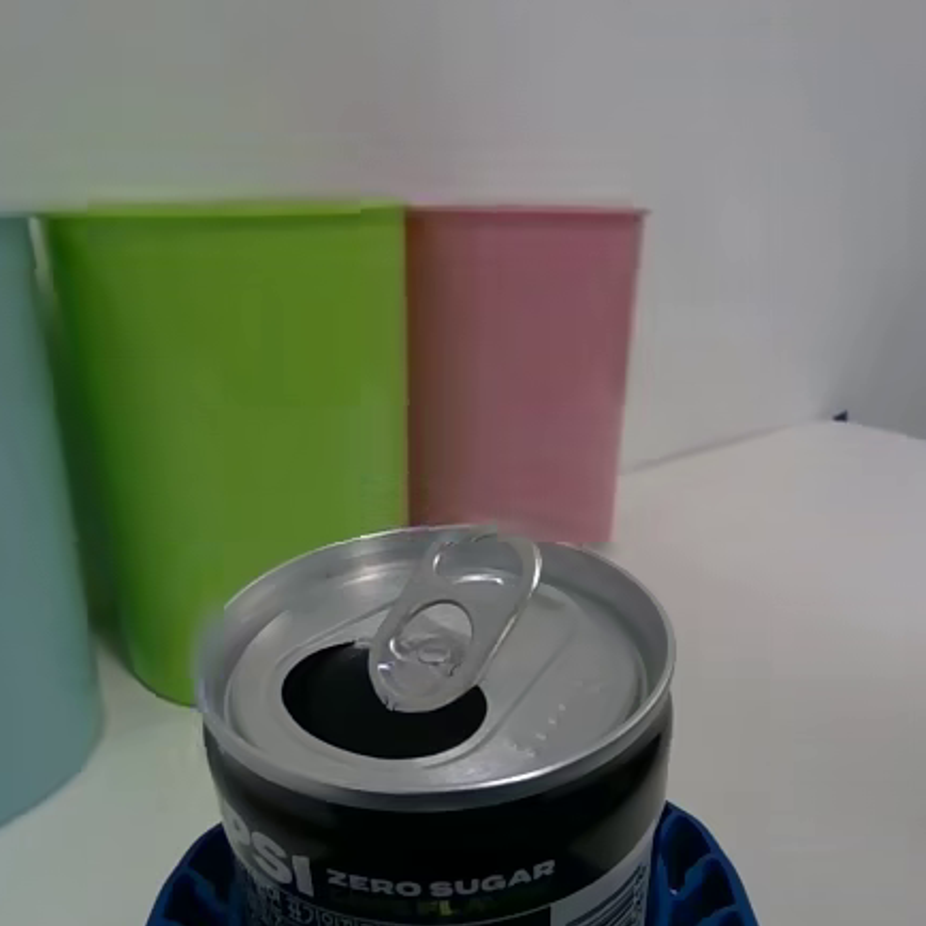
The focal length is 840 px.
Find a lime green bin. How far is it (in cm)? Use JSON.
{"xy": [222, 402], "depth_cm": 33.3}
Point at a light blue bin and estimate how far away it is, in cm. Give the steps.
Pixel: (24, 685)
Edge pixels: (25, 227), (25, 809)
Size in the image = 809 − 227 = 582 px
Actual size ≈ 22.0 cm
Distance from the camera = focal length × actual size / size in the image = 840 × 22.0 / 582 = 31.8 cm
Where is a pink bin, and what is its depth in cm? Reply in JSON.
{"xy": [517, 355], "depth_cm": 42.3}
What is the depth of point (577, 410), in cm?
44.8
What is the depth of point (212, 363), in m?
0.326
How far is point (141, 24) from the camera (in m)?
0.402
